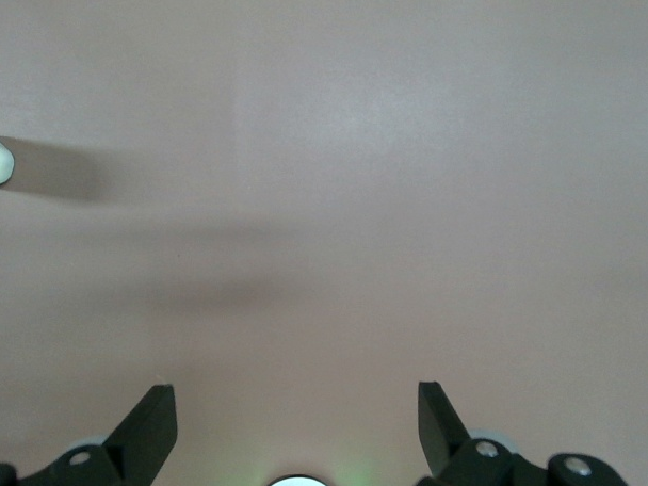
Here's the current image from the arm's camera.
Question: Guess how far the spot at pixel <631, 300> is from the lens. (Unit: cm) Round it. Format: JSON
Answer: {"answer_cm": 67}

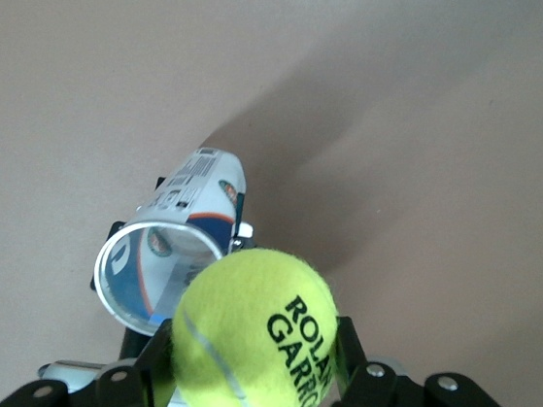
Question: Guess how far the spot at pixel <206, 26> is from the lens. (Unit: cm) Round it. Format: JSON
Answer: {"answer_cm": 35}

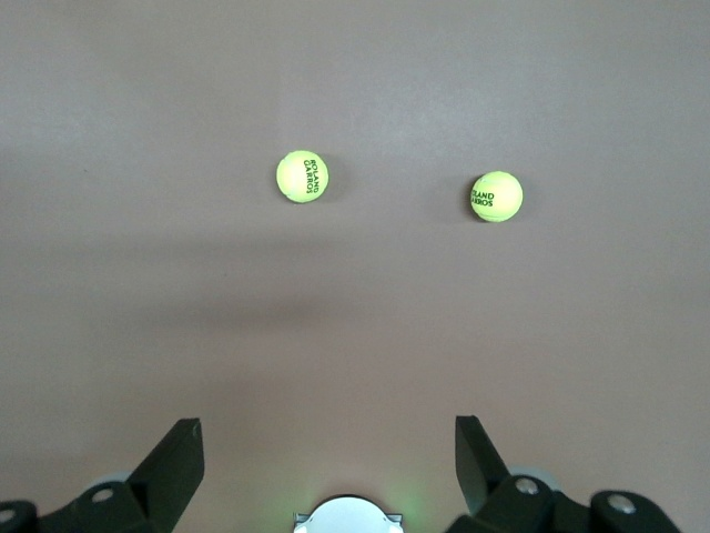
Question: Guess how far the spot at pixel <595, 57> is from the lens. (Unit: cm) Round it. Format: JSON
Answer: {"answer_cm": 57}

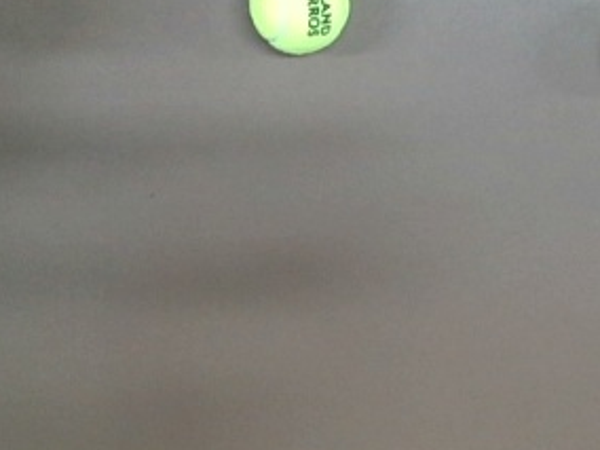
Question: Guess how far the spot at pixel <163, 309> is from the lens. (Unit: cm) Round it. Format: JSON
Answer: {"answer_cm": 68}

